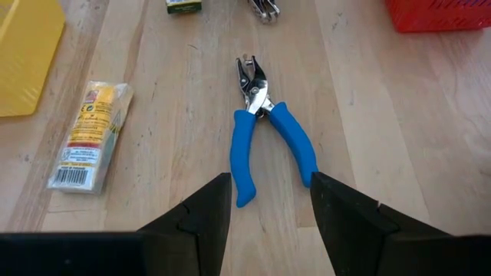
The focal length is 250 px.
1. How long would the yellow packet be if I held it up to a ruler in m? No need to be exact.
0.09
2. What's the depth to the blue-handled plier in m? No need to be exact.
0.20
3. Distance of the yellow packet near column 79, row 172 relative to the blue-handled plier near column 259, row 104 in m? No need to be exact.
0.15
